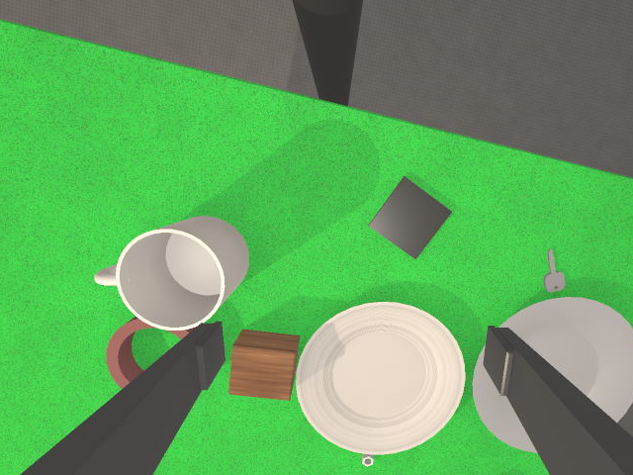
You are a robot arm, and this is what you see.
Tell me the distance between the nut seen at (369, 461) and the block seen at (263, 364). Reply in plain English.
It comes to 19.7 cm.
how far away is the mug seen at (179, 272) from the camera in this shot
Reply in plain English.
Roughly 37.9 cm from the viewpoint.
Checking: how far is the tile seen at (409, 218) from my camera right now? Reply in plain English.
35.0 cm.
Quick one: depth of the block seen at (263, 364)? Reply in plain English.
Its depth is about 35.5 cm.
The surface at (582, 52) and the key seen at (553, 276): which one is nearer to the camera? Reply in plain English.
The closer one is the key seen at (553, 276).
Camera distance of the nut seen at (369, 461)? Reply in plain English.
It's 41.3 cm away.
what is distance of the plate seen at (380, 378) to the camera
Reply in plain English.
The plate seen at (380, 378) sits about 38.9 cm away.
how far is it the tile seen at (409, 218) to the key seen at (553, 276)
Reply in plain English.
Around 17.7 cm, point to point.
